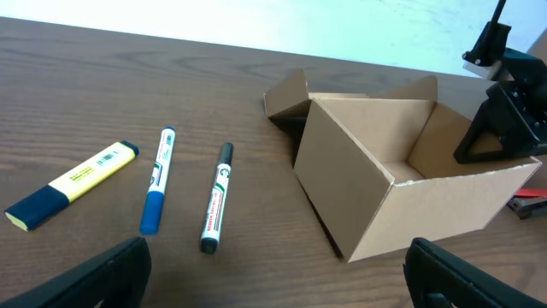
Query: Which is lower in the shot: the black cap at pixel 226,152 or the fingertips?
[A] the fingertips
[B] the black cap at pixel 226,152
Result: [A]
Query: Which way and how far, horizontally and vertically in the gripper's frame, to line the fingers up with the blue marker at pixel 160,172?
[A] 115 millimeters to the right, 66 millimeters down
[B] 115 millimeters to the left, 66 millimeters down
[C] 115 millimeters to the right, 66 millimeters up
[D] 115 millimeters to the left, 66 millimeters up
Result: [B]
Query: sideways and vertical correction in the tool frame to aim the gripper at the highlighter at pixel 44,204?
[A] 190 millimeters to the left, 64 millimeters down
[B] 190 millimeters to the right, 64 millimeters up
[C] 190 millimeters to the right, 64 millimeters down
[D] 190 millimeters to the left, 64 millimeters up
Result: [A]
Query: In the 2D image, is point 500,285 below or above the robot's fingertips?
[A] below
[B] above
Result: [A]
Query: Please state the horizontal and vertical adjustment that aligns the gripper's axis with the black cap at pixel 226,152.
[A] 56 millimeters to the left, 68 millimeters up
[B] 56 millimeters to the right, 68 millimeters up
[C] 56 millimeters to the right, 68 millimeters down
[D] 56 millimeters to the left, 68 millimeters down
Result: [D]
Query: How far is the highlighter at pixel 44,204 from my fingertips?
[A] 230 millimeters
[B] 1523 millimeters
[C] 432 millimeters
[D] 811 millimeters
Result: [A]
